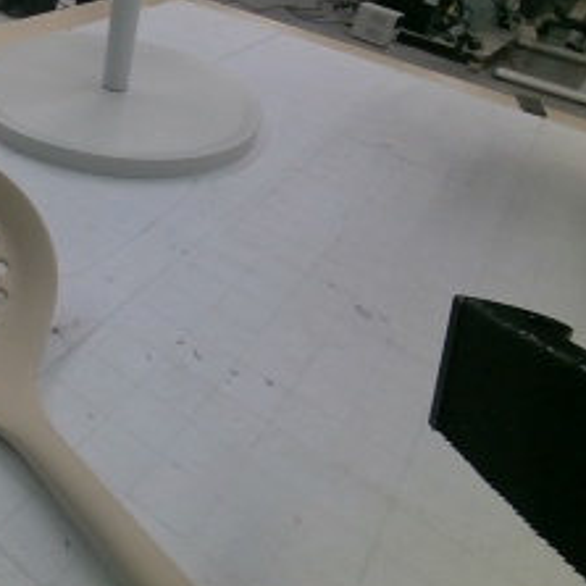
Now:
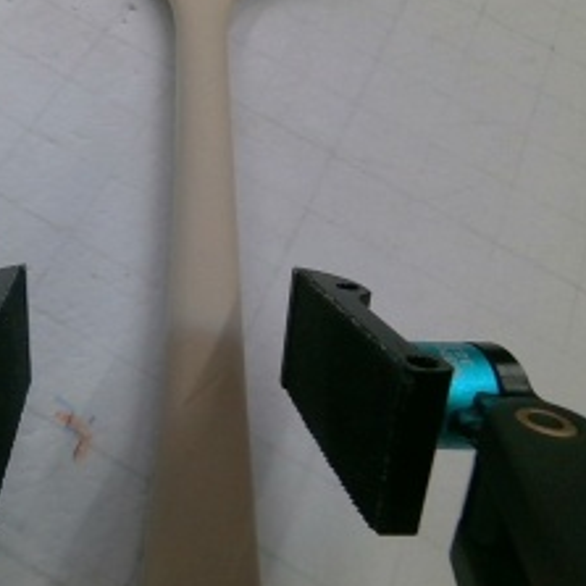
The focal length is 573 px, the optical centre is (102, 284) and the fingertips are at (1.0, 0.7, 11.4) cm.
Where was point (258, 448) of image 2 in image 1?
out of view
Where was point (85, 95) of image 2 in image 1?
[200, 435]
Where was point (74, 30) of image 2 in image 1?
[194, 385]
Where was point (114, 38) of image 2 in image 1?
[221, 393]
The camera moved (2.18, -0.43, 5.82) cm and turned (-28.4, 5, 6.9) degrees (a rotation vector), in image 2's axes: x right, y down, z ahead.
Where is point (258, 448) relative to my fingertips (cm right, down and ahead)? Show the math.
Same point in image 1: out of view, so can't triangulate
Depth ≈ 12.4 cm
Right of the camera = (x − centre x) × depth ÷ focal length = (258 − 102) × 12.4 ÷ 573 = 3.4 cm
Down from the camera = (y − centre y) × depth ÷ focal length = (448 − 284) × 12.4 ÷ 573 = 3.5 cm
Offset = (right, down, depth) − fingertips = (3.4, 3.5, 12.4) − (1.0, 0.7, 11.4) = (2.4, 2.8, 1.0) cm
Between the fingers? no
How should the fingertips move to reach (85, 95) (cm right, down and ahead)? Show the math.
Same point in image 1: (200, 435)
Lens distortion: small
With the camera's turn undone = (200, 435) rotated by (28.4, -5, -6.9) degrees = (148, 136)
Parallax in x = 148 − 85 = 63 px
Pixels from centre = 148 − 102 = 46 px
Depth = (focal length × move right − pixels from centre × move ahead) ÷ parallax = (573 × 2.18 − 46 × 5.82) ÷ 63 = (1249.14 − 267.72) ÷ 63 = 981.42 ÷ 63 = 15.6 cm
Right of the camera = (x − centre x) × depth ÷ focal length = (85 − 102) × 15.6 ÷ 573 = -0.5 cm
Down from the camera = (y − centre y) × depth ÷ focal length = (95 − 284) × 15.6 ÷ 573 = -5.1 cm
Offset = (right, down, depth) − fingertips = (-0.5, -5.1, 15.6) − (1.0, 0.7, 11.4) = (-1.5, -5.8, 4.2) cm
Between the fingers? no
